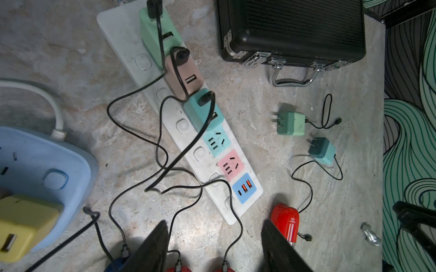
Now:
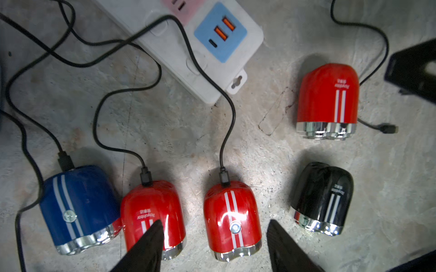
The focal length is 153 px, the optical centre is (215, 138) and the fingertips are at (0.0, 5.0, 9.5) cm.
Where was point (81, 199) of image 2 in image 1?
out of view
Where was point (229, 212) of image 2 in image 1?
out of view
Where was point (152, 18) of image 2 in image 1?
[214, 176]
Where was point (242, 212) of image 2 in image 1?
out of view
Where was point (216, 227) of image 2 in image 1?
out of view
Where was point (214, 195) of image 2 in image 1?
out of view
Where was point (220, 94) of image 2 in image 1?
[236, 220]
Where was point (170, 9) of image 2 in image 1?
[223, 173]
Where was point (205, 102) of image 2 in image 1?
[228, 223]
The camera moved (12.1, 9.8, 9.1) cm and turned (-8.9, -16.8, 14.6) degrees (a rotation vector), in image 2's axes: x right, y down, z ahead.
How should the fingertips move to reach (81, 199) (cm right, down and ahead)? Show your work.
In image 1: out of view, so can't triangulate
Estimated depth ≈ 13.1 cm
Right of the camera ≈ -11.5 cm
Down from the camera ≈ 4.9 cm
From the fingertips = (right, down, depth) − fingertips = (-11.5, 4.9, 13.1) − (0.0, 5.0, 9.5) = (-11.5, -0.1, 3.6) cm
Between the fingers? no
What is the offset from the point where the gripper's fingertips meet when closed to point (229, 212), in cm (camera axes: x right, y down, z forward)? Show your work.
In image 1: out of view, so can't triangulate
Estimated depth ≈ 14.4 cm
Right of the camera ≈ 1.4 cm
Down from the camera ≈ 6.6 cm
From the fingertips = (right, down, depth) − fingertips = (1.4, 6.6, 14.4) − (0.0, 5.0, 9.5) = (1.4, 1.6, 4.9) cm
Between the fingers? no
